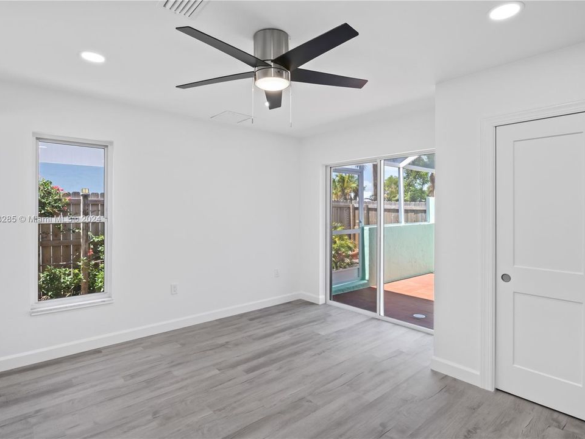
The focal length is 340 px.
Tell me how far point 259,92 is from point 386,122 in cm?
176

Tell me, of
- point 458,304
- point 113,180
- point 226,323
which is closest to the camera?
point 458,304

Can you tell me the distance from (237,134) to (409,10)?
10.1ft

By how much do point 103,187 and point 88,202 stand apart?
22 cm

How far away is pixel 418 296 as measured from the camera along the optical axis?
4290 millimetres

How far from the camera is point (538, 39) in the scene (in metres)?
2.23

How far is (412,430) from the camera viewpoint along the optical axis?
7.28ft

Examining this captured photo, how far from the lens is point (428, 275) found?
13.5 ft

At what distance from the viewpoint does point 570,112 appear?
2313 millimetres

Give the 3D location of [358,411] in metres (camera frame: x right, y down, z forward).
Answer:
(0.47, 1.37, 2.45)

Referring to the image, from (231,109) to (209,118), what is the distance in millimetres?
502

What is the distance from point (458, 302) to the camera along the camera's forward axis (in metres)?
2.89

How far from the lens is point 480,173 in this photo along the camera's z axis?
274 centimetres

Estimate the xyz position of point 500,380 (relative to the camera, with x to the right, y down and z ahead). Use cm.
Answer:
(164, 127, 267)

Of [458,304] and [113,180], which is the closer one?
[458,304]

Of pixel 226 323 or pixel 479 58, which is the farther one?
pixel 226 323

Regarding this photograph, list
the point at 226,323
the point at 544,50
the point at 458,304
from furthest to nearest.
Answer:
the point at 226,323 > the point at 458,304 > the point at 544,50

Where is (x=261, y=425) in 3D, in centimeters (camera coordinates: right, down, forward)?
(-21, 138, 230)

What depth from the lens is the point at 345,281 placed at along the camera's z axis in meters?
5.08

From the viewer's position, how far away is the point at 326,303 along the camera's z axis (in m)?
5.18

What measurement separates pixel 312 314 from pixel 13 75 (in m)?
4.02

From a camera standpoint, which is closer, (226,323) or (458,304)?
(458,304)

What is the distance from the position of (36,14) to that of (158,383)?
2712mm
